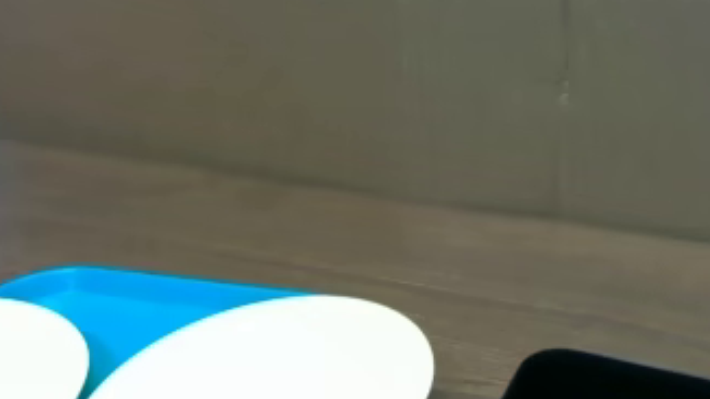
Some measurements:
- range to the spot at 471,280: 0.54 m
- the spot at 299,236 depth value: 0.63 m
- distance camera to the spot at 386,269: 0.56 m
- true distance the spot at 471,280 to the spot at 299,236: 0.17 m
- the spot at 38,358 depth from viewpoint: 0.44 m
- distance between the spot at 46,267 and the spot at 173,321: 0.16 m
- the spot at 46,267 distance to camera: 0.61 m
